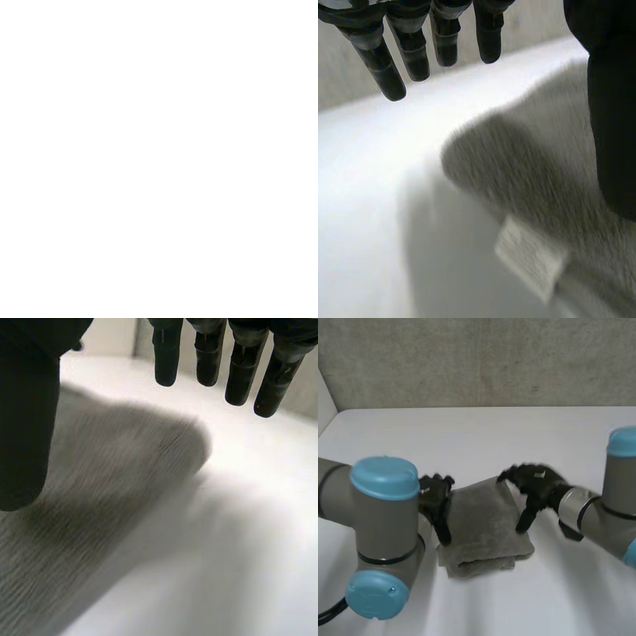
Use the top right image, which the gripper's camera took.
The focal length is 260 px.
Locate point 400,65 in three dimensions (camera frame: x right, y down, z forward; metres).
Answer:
(-0.180, -0.223, 0.639)

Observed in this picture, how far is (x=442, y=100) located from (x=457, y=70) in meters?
0.235

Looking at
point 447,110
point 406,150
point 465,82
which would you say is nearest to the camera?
point 406,150

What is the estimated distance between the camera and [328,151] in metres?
0.388

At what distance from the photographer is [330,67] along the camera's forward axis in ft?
1.988

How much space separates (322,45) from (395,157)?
16.93 inches

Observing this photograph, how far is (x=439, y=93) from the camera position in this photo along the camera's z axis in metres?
0.518

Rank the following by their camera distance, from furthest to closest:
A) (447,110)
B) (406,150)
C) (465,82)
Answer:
(465,82)
(447,110)
(406,150)

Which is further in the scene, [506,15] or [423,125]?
[506,15]

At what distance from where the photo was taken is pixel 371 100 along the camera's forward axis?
2.023ft

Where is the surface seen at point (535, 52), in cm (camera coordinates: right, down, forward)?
(14.6, -26.6, 63.9)

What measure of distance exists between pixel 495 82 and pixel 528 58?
0.162m

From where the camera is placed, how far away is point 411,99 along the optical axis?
0.526 meters

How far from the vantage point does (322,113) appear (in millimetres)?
625

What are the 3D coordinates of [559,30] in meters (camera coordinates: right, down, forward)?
(0.233, -0.365, 0.717)

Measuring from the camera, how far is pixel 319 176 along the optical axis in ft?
1.060

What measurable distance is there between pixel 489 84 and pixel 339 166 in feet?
0.946

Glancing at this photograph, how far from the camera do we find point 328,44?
587 millimetres

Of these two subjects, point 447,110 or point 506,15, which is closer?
point 447,110

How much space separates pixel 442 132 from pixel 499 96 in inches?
4.79

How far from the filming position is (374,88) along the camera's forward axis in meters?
0.647

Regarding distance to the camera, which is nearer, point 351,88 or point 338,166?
point 338,166

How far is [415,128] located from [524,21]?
487 mm
